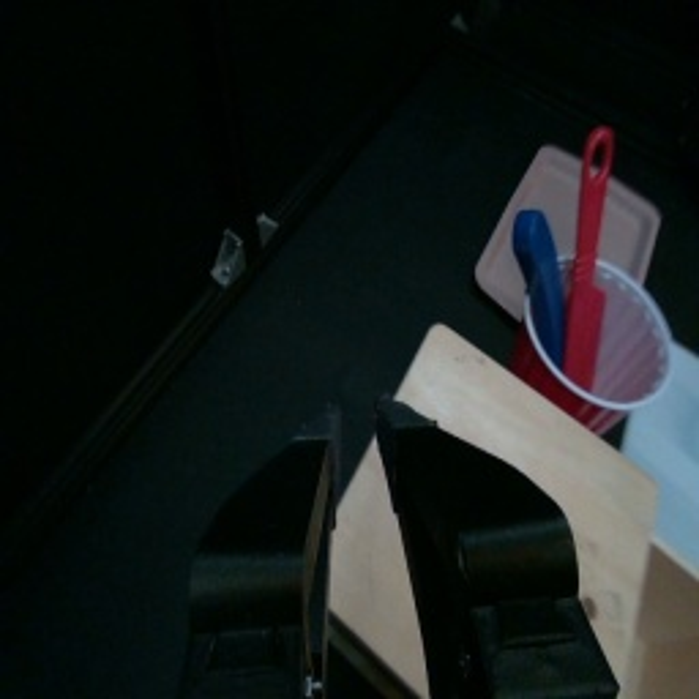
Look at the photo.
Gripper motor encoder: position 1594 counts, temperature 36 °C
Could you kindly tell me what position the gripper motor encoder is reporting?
The gripper motor encoder is reporting a position of 1594 counts.
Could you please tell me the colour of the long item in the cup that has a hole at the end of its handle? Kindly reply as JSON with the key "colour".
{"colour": "red"}
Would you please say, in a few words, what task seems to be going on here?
Reaching to handle household items
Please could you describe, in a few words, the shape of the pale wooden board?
Flat rectangle with rounded corners
Tell me the distance from the viewpoint to the blue knife at 536,274. Round it.
It's roughly 0.29 m from the lens.
Which would the camera see as farther away: the red knife at 591,233 or the point at 637,214?
The point at 637,214.
Kindly provide the distance between the point at 389,667 and the red knife at 591,233. Round it.
0.25 m or so.
0.2 m — is the point at 88,378 closer than that to the camera?
no
